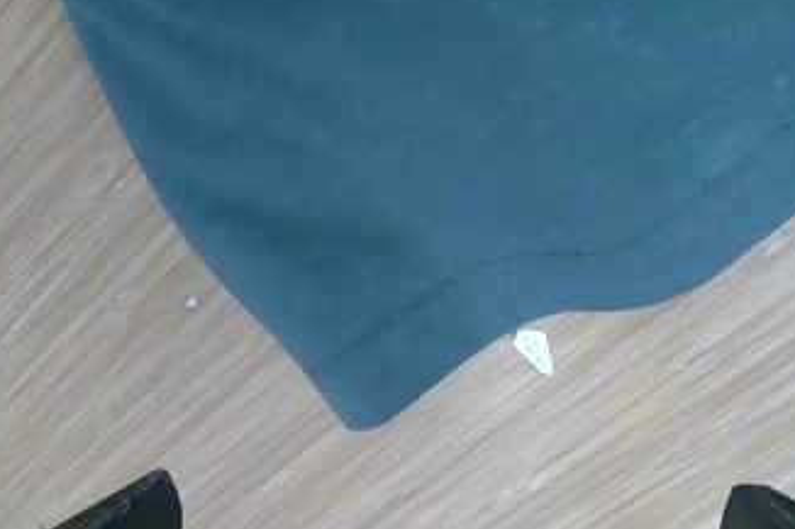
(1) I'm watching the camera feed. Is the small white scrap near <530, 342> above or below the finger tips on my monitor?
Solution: In the picture, the small white scrap near <530, 342> is above the finger tips.
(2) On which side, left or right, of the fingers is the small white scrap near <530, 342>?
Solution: Going by the photo, right.
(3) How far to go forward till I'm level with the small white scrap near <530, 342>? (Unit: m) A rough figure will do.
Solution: 0.10 metres or so.
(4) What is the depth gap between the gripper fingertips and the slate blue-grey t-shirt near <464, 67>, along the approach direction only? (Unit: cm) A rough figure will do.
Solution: The slate blue-grey t-shirt near <464, 67>: 10 centimetres.
